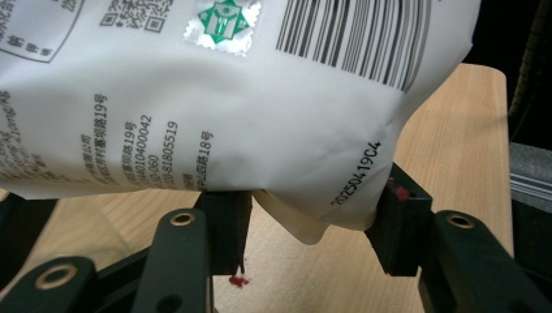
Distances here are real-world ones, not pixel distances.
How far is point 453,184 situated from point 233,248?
7.13 inches

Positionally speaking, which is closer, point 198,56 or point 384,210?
point 198,56

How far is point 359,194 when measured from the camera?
67 mm

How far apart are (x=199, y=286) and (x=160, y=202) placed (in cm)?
16.6

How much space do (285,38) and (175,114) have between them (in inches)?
0.99

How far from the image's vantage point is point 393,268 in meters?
0.07

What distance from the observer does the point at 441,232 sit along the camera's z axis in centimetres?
6.3

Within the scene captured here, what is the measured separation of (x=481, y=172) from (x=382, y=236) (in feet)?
0.55

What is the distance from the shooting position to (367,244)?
0.534 ft

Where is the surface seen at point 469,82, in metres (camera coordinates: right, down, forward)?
(0.206, -0.079, 0.300)

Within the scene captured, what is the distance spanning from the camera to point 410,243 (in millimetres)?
72

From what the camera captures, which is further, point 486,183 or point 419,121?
point 419,121

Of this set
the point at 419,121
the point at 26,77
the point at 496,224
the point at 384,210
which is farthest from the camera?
the point at 419,121

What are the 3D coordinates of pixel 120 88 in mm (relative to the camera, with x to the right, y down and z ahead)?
(-29, -13, 51)

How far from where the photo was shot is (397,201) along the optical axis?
2.79 inches

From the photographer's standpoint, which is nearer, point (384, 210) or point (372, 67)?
point (372, 67)

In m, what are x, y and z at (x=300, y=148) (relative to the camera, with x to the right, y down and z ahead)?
(0.005, -0.002, 0.057)

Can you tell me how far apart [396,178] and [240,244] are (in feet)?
0.15

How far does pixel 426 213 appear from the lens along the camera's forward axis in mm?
69

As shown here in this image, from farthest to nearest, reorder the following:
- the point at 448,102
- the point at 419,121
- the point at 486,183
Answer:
the point at 448,102, the point at 419,121, the point at 486,183

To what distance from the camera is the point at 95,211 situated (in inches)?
7.67

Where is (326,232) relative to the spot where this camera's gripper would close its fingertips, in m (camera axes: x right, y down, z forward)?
(0.021, 0.038, 0.057)

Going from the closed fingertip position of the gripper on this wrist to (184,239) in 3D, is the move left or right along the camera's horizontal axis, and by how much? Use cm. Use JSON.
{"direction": "left", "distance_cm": 2.8}

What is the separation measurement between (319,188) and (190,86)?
34mm

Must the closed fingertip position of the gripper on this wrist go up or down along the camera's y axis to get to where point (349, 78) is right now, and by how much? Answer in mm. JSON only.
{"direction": "up", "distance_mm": 22}

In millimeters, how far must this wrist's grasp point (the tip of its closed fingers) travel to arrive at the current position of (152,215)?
124

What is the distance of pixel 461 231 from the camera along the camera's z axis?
62 mm
